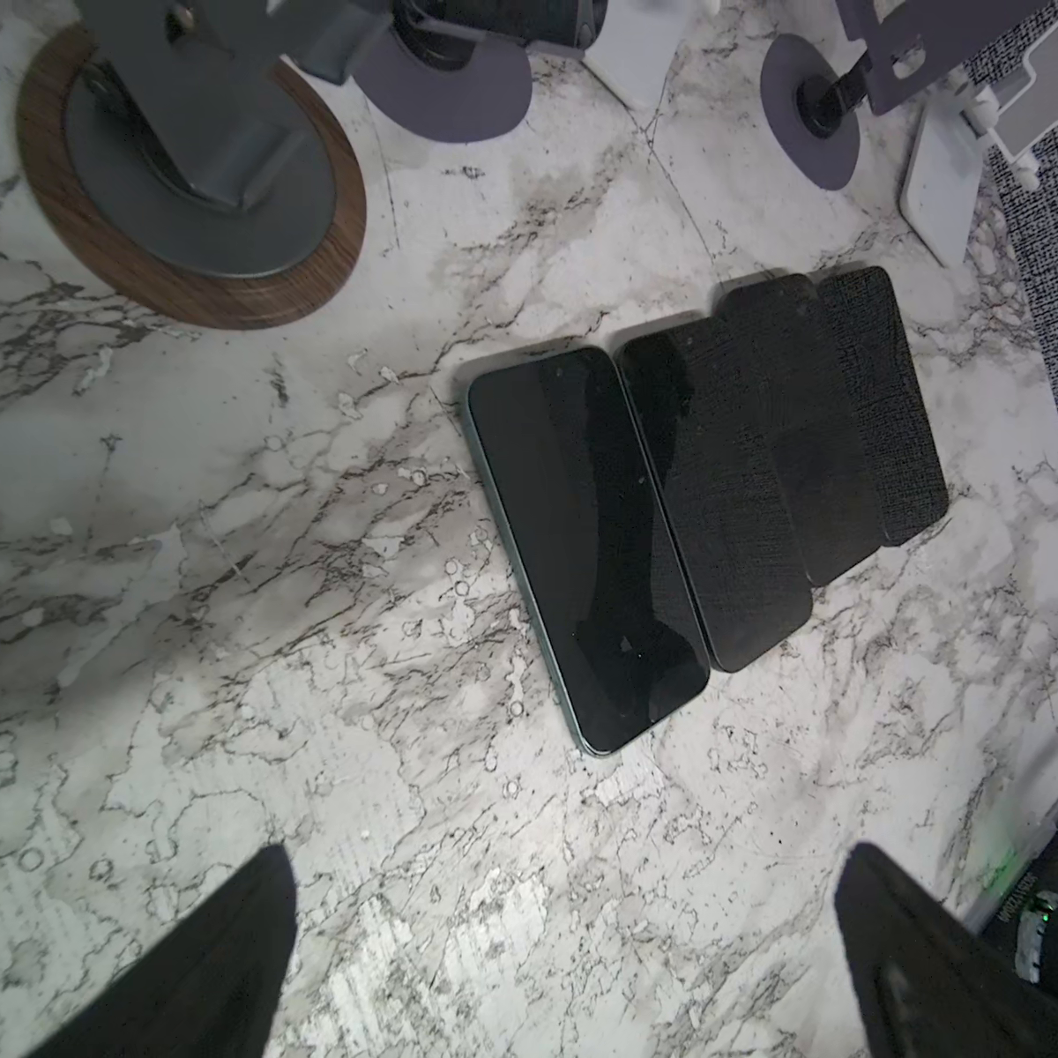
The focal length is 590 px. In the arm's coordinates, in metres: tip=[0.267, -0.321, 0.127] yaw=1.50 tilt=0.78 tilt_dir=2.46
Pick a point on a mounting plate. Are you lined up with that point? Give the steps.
Mounting plate: at (1039, 880)
Spot straight below the gripper: (380, 755)
Gap right in the image ~ 0.401 m
Gap up in the image ~ -0.103 m
Image right, in the arm's axes = (cos(yaw), sin(yaw)) = (cos(1.50), sin(1.50)) = (0.071, 0.997)
Image up, in the arm's axes = (-sin(yaw), cos(yaw)) = (-0.997, 0.071)
Move = gap right * image right + gap up * image up = 0.401 * (0.071, 0.997) + (-0.103) * (-0.997, 0.071) = (0.131, 0.392) m
Target = tip + move = (0.267, -0.321) + (0.131, 0.392) = (0.398, 0.071) m
Distance to move = sqrt(0.131**2 + 0.392**2) = 0.413 m
Lined up (within 0.02 m)? 0.413 >= 0.02, so no
